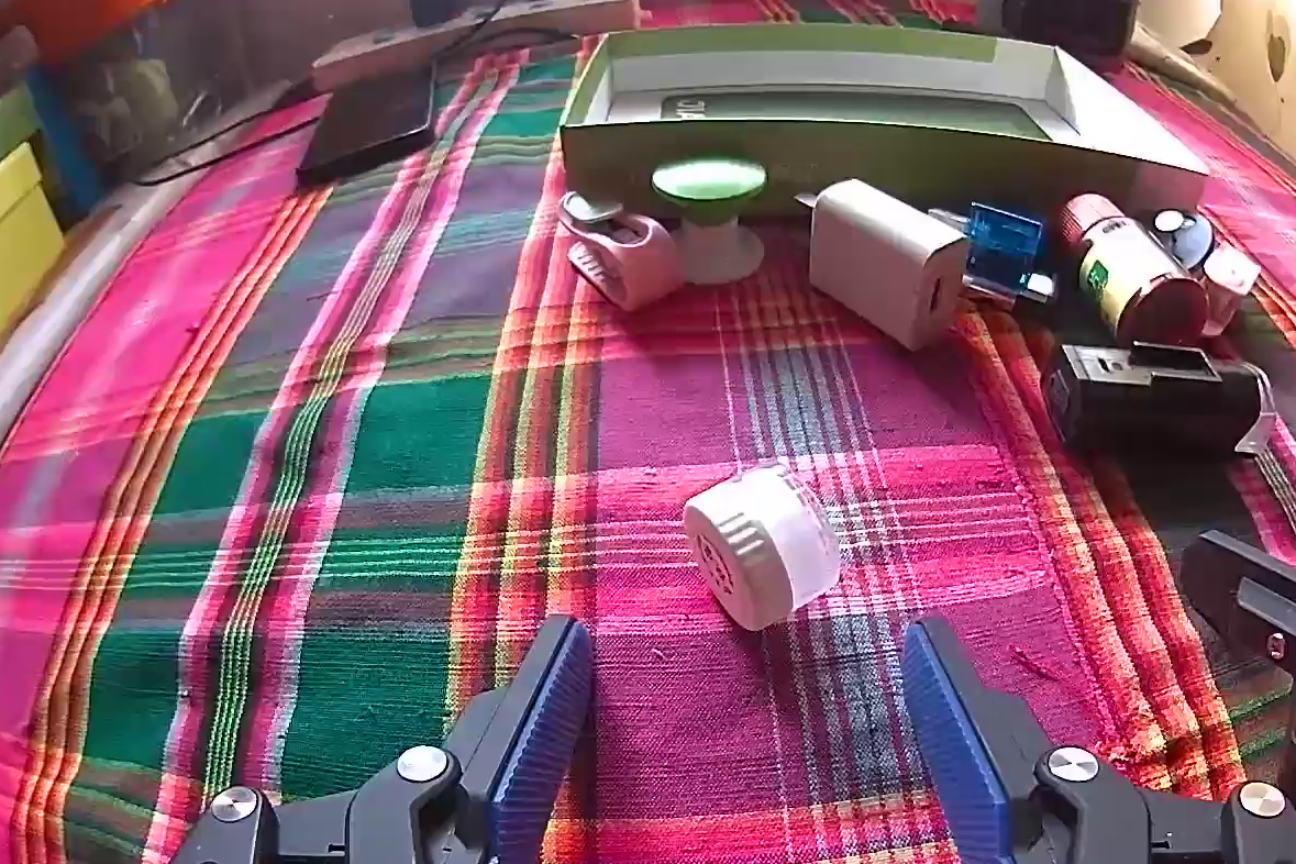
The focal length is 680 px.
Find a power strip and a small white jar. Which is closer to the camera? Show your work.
Power strip: at (523, 19), depth ≈ 38.7 cm
Small white jar: at (761, 547), depth ≈ 11.1 cm
Depths: 11.1 < 38.7
Closer: small white jar
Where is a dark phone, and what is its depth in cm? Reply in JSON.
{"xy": [368, 124], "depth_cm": 28.8}
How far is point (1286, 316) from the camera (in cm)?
20.0
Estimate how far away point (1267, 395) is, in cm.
14.4
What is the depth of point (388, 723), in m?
0.113
